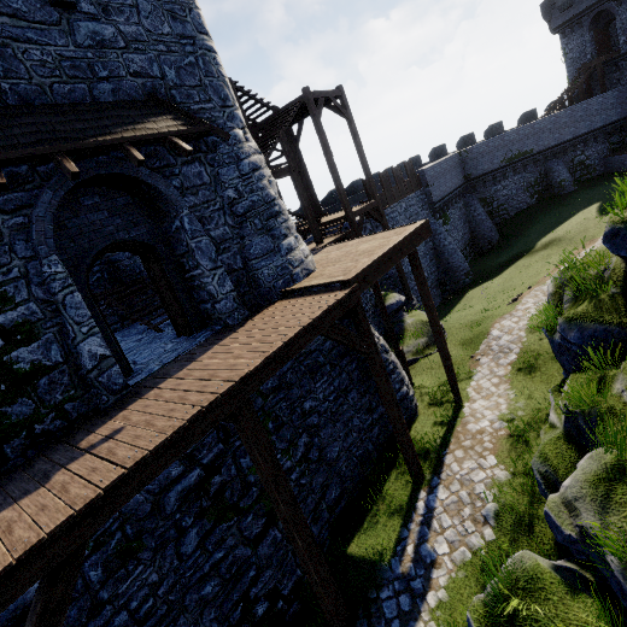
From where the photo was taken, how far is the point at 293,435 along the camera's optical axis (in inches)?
399

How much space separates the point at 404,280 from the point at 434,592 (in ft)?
51.8

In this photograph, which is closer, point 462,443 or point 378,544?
point 378,544

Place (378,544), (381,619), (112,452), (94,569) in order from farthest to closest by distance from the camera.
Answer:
1. (378,544)
2. (381,619)
3. (94,569)
4. (112,452)

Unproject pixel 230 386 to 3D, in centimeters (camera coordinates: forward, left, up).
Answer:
(615, 131, -113)

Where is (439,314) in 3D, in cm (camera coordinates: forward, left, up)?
(2557, -822, 6)

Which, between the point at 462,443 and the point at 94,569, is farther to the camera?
the point at 462,443

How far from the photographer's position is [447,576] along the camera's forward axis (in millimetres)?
8336

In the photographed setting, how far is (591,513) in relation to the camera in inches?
223

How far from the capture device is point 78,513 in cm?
444

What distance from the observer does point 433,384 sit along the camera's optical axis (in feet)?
50.4

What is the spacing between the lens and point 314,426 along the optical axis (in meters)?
10.6

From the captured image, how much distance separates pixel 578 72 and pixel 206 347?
43.7m

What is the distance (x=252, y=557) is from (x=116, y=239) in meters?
7.49

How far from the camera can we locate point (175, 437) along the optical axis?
17.9 feet

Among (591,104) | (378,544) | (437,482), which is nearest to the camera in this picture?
(378,544)

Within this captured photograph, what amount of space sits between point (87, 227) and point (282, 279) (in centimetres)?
483

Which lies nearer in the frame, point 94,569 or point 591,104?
point 94,569

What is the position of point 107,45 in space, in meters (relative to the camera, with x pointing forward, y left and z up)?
(7.91, 4.48, 5.86)

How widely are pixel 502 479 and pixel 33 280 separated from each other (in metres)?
10.8

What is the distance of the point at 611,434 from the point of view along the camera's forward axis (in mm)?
6057

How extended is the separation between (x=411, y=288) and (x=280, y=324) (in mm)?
18298

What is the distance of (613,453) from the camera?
19.8 ft
